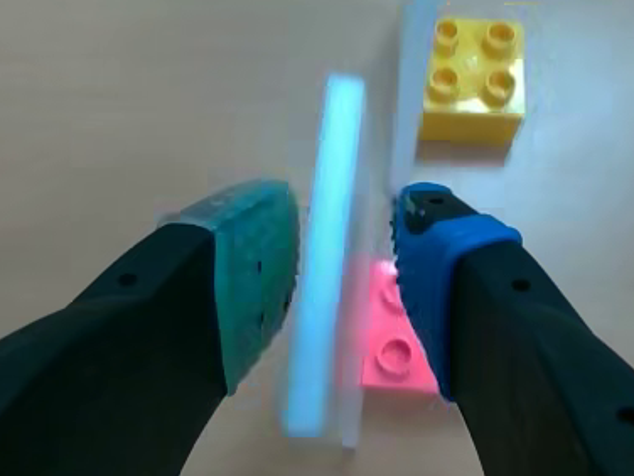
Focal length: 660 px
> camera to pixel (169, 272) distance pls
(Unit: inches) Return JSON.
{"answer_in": 3.6}
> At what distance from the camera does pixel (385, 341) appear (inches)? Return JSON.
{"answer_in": 6.7}
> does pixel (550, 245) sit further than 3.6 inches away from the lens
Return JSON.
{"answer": true}
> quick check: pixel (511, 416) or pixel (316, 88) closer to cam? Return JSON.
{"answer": "pixel (511, 416)"}
